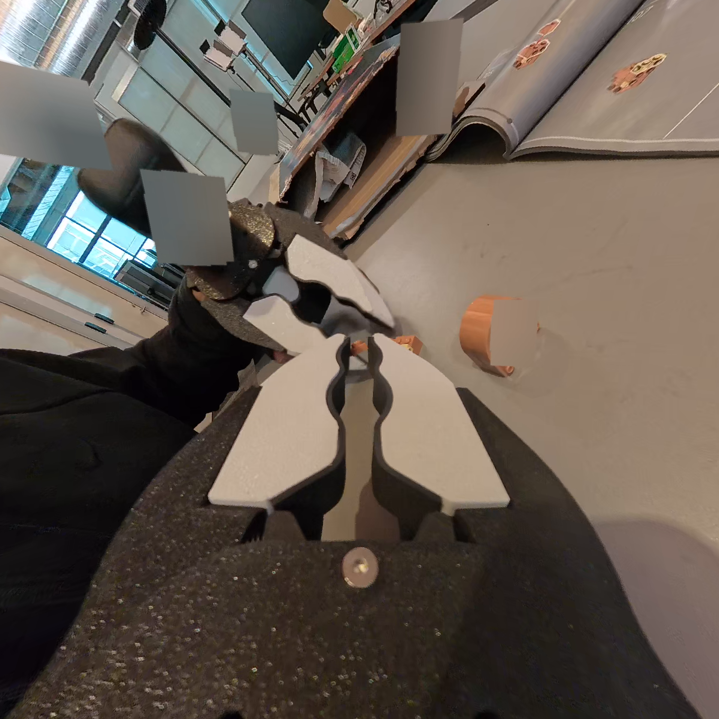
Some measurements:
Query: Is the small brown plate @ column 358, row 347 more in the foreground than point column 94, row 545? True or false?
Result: True.
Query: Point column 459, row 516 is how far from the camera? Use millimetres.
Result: Measured from the camera, point column 459, row 516 is 62mm away.
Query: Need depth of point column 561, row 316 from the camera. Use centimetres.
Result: Relative to the camera, point column 561, row 316 sits at a depth of 14.4cm.
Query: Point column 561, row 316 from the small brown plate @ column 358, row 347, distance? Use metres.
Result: The Euclidean distance from point column 561, row 316 to the small brown plate @ column 358, row 347 measures 0.098m.
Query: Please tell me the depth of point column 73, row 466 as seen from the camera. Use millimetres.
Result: The z-distance from the camera to point column 73, row 466 is 226mm.
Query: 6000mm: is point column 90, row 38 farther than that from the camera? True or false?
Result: False.
